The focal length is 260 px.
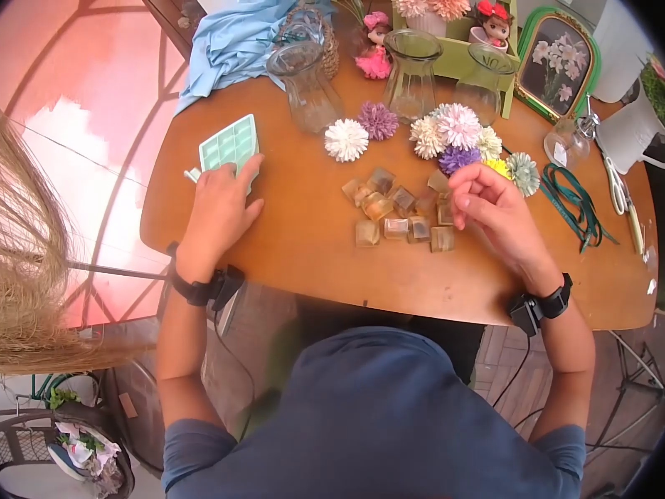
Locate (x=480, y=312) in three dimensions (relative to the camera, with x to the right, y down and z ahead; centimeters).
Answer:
(21.2, 8.8, 31.3)

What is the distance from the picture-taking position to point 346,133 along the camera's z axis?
0.340 meters

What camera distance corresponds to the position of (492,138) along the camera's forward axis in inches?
11.82

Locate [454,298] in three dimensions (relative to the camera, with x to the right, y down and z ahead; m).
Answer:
(0.169, 0.067, 0.321)

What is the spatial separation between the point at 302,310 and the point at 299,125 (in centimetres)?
38.7

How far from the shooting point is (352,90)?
0.396 metres

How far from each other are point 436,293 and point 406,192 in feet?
0.469

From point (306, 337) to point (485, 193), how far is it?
484 mm

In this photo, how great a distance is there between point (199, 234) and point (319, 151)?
0.723 feet

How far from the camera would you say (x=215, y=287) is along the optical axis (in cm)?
32.0

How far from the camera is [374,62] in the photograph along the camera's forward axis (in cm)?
35.6

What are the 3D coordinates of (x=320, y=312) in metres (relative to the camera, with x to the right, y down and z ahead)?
(-0.025, 0.140, 0.560)

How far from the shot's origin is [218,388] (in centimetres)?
120.8

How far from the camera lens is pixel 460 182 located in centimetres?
24.1

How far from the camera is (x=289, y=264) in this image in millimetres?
364

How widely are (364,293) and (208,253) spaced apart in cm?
21.0

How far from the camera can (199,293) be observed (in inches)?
11.44

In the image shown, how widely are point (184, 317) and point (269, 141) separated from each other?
0.321m
